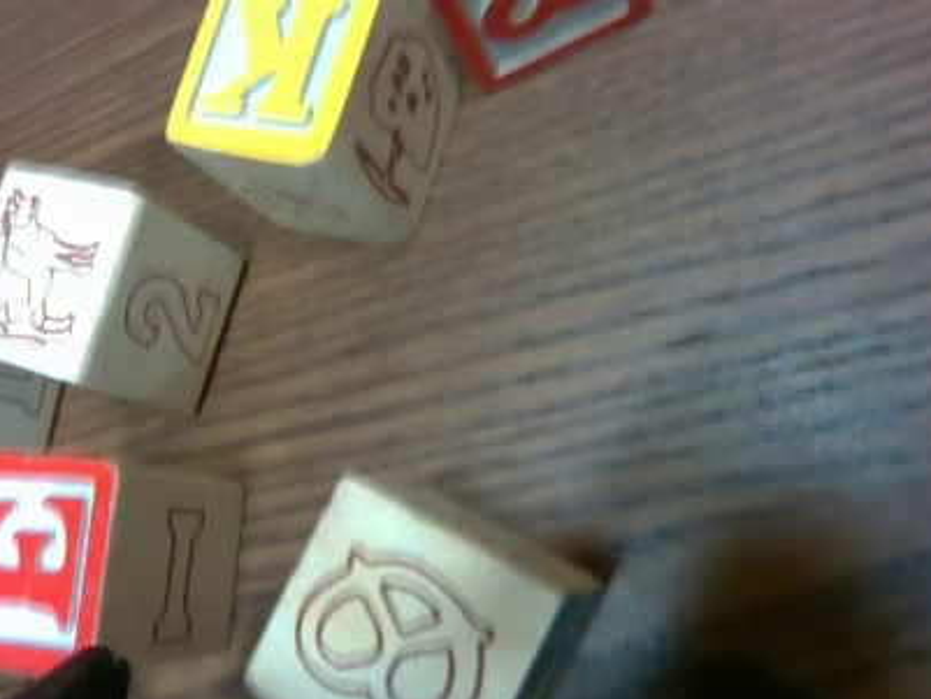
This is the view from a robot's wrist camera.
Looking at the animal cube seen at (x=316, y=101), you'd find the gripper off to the right in this shot.
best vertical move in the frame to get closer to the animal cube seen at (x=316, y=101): up
